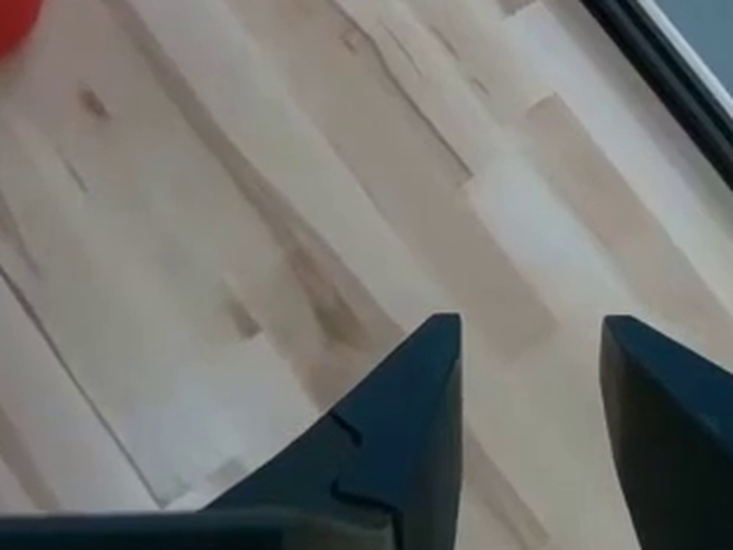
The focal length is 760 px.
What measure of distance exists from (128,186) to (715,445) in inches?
15.72

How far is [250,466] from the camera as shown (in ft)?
1.340

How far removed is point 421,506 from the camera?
0.066m

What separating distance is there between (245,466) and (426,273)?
13.6cm

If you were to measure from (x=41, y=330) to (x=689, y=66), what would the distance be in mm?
391

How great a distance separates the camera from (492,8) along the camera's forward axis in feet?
1.505

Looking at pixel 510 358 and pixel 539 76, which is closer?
pixel 510 358

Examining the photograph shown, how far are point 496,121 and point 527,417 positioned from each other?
0.172 metres

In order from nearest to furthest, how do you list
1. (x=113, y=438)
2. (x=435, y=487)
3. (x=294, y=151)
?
(x=435, y=487) < (x=113, y=438) < (x=294, y=151)

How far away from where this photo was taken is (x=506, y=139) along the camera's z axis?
44.5 cm

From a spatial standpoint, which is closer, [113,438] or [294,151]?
[113,438]

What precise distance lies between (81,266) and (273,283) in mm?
98

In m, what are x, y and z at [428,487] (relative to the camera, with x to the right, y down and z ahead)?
(0.006, 0.018, 0.068)

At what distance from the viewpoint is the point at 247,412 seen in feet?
1.354

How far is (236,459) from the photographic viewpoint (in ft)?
1.339

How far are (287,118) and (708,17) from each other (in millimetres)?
1250

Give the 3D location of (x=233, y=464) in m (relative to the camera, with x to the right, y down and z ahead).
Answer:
(-0.065, 0.094, 0.408)

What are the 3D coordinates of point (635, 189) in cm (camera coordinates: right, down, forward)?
(16.2, -5.1, 44.2)

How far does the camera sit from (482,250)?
432mm

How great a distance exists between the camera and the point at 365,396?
0.080 m

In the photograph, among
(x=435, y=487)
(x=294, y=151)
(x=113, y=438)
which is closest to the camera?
(x=435, y=487)

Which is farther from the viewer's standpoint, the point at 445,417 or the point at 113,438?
the point at 113,438

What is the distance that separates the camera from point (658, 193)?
0.442 metres
